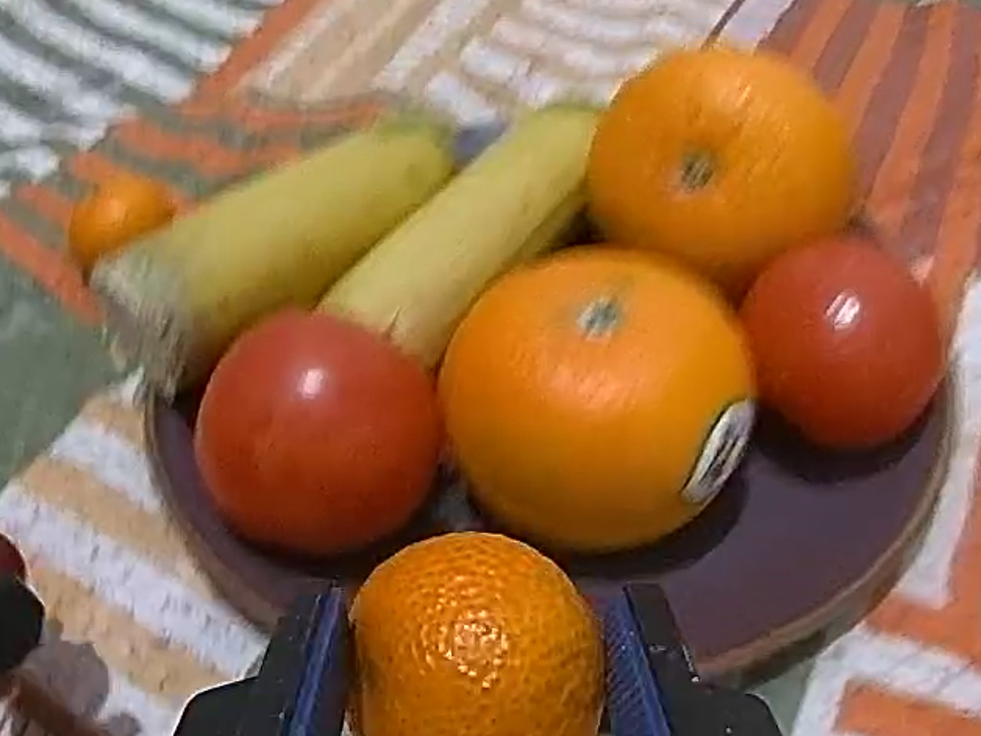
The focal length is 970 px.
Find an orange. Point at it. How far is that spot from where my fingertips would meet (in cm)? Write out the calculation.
Where the fingertips would meet: pixel (476, 646), depth ≈ 12.9 cm
Orange: pixel (594, 377), depth ≈ 17.6 cm
Forward = object depth − fingertip depth = 17.6 − 12.9 = 4.7 cm
Right of the fingertips ≈ 2.2 cm
Down from the fingertips ≈ -3.7 cm
Straight-line distance = √(forward² + right² + down²) = √(4.7² + 2.2² + (-3.7)²) = 6.4 cm
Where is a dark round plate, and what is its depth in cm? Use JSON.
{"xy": [803, 539], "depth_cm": 18.9}
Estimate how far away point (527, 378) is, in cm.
18.0
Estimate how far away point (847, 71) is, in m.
0.320
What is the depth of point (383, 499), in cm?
18.1
